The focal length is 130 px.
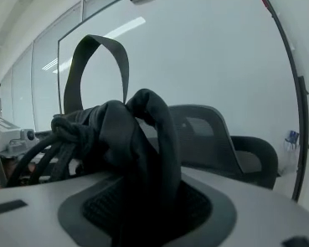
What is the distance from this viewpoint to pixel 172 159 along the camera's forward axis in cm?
8.3

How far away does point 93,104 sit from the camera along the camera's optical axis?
607 mm

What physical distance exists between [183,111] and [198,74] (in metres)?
0.19

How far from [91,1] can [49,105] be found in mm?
1233

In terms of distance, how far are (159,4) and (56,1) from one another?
1.75 meters

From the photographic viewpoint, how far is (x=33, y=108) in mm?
1308

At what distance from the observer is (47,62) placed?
1097mm

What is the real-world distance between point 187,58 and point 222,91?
171mm

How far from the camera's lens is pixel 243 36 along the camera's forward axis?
33.0 centimetres

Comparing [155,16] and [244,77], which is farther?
[155,16]

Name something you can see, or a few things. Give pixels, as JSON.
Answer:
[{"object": "fabric", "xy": [135, 175]}, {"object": "chair", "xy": [213, 134]}]

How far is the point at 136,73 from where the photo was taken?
49.1cm

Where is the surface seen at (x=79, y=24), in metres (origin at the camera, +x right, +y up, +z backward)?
(-0.470, 0.611, -0.569)

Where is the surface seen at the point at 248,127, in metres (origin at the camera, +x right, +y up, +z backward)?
(0.322, -0.020, -0.386)

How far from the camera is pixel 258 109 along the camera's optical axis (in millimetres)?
364

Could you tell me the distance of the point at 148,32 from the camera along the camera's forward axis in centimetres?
44.0

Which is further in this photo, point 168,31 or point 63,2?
point 63,2
